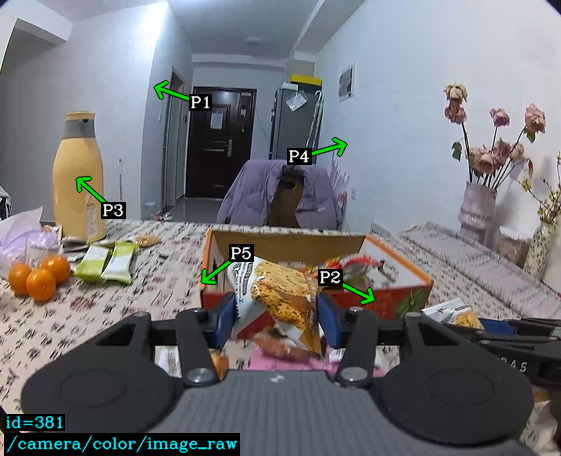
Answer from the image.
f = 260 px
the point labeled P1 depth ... 2.486 meters
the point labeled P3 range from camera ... 0.449 meters
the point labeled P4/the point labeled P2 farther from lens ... the point labeled P4
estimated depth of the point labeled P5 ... 0.287 meters
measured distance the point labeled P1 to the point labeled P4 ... 2.194 meters
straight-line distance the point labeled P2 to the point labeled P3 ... 0.614 meters
